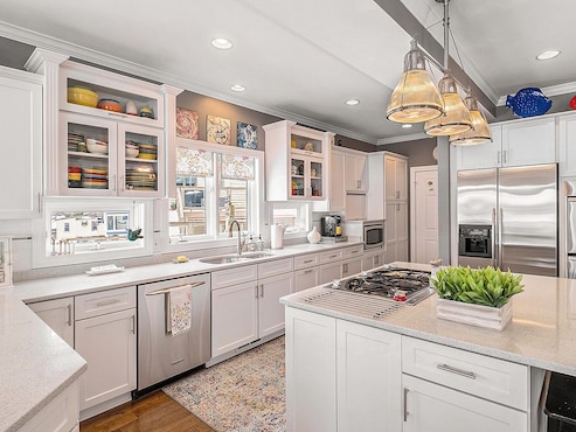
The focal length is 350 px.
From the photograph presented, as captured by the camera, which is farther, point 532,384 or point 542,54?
point 542,54

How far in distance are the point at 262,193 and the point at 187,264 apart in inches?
53.4

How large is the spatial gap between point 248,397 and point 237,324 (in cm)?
78

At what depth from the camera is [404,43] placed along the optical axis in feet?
7.06

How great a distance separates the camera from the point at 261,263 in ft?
11.3

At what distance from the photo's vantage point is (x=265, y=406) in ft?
7.98

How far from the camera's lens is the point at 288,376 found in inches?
73.9

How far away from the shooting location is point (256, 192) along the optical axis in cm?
419

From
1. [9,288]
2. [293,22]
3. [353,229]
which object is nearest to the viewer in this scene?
[293,22]

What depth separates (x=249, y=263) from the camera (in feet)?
10.9

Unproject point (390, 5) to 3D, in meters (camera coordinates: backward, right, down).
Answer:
(-1.83, 0.56, -1.15)

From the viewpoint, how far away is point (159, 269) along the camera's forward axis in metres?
2.98

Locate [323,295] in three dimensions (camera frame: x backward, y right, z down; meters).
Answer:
(-1.93, 0.20, 0.45)

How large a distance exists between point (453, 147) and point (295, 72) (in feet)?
6.69

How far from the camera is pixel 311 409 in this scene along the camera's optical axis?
1779 mm

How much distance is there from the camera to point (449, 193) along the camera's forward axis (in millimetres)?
3915

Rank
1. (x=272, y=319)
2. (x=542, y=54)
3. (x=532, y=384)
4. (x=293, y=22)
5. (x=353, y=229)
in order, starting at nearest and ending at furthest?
(x=532, y=384) → (x=293, y=22) → (x=542, y=54) → (x=272, y=319) → (x=353, y=229)

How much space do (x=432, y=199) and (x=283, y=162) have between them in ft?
9.78

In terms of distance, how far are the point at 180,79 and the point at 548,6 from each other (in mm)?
2978

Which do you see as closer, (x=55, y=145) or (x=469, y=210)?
(x=55, y=145)

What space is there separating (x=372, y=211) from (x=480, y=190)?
209 centimetres

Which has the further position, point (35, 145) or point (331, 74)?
point (331, 74)

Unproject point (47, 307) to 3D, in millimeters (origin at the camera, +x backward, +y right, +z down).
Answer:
(-2188, -1433, 548)
